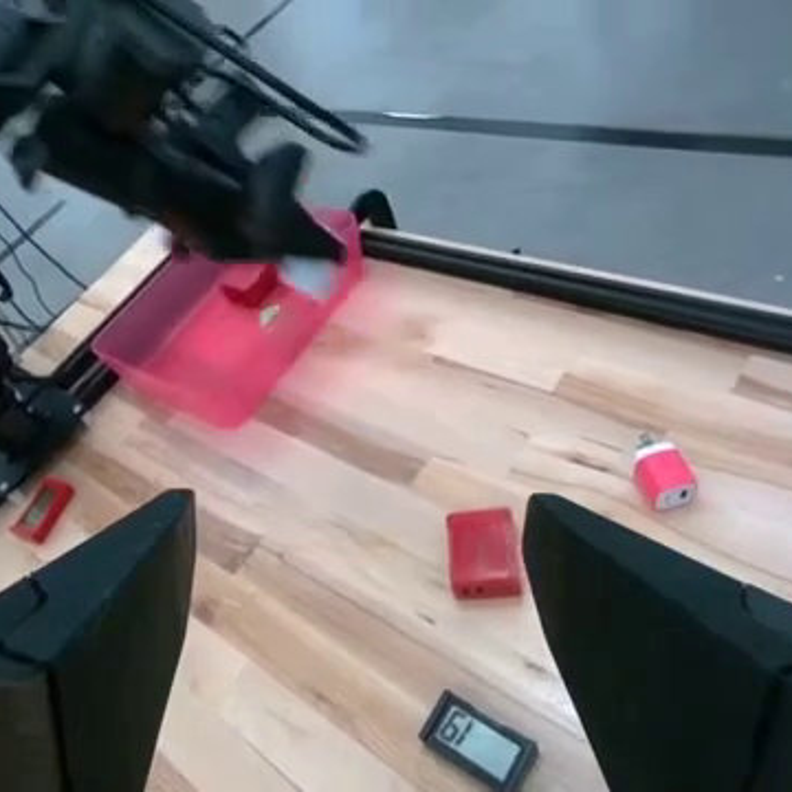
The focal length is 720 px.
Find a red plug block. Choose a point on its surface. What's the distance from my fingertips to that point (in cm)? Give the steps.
Where the fingertips would meet: at (363, 519), depth ≈ 10.9 cm
Red plug block: at (482, 557), depth ≈ 48.4 cm
Forward = object depth - fingertip depth = 48.4 - 10.9 = 37.5 cm
Right of the fingertips ≈ 11.8 cm
Down from the fingertips ≈ 9.0 cm
Distance = √(forward² + right² + down²) = √(37.5² + 11.8² + 9.0²) = 40.3 cm
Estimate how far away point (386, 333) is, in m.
0.690
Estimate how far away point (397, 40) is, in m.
2.959
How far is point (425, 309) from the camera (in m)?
0.693
